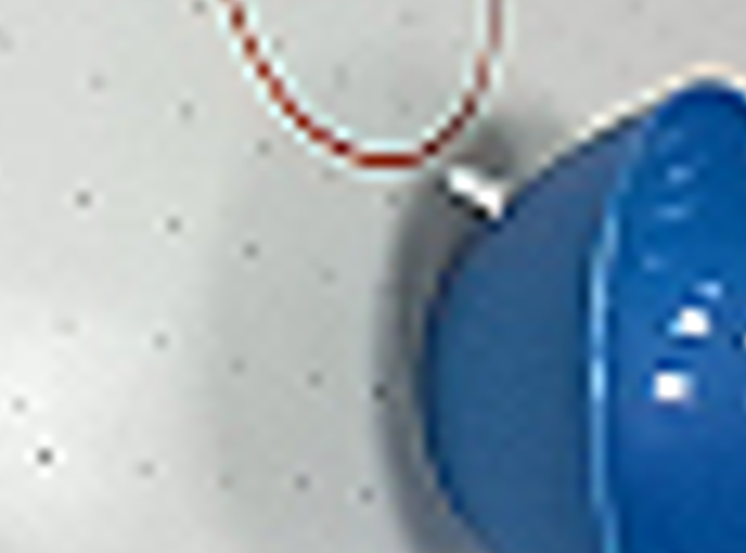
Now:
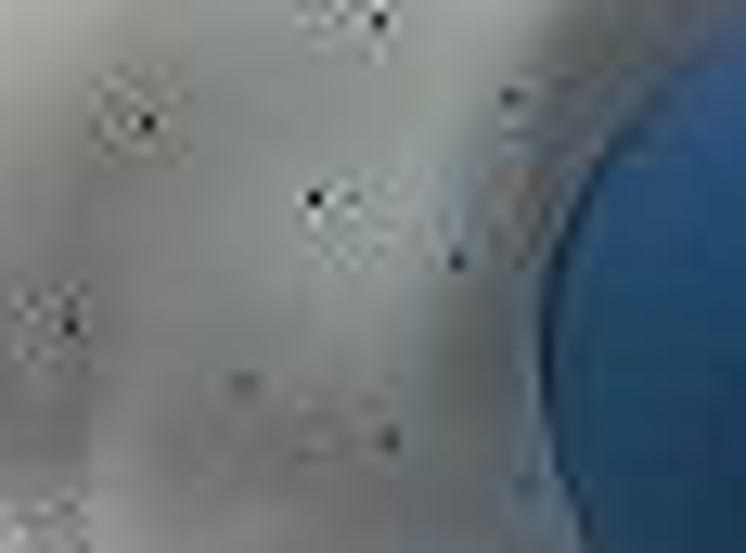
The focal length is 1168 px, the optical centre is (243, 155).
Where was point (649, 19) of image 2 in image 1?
[435, 231]
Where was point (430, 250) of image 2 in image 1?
[366, 389]
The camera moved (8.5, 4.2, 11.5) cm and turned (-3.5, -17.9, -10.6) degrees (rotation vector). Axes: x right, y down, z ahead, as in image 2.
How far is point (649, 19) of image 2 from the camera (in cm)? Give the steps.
Match in image 1: (435, 231)
Lens distortion: small
Without the rotation = (435, 231) rotated by (3.5, 17.9, 10.6) degrees = (827, 237)
Shift in y = 237 − 19 = 218 px
Pixels from centre = 237 − 155 = 82 px
Depth = (focal length × move down − pixels from centre × move ahead) ÷ shift = (1168 × 4.2 − 82 × 11.5) ÷ 218 = (4905.6 − 943) ÷ 218 = 3962.6 ÷ 218 = 18.2 cm
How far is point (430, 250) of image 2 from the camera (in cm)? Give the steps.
Match in image 1: (366, 389)
Lens distortion: small
Without the rotation = (366, 389) rotated by (3.5, 17.9, 10.6) degrees = (711, 386)
Shift in x = 711 − 430 = 281 px
Pixels from centre = 711 − 243 = 468 px
Depth = (focal length × move right − pixels from centre × move ahead) ÷ shift = (1168 × 8.5 − 468 × 11.5) ÷ 281 = (9928 − 5382) ÷ 281 = 4546 ÷ 281 = 16.2 cm
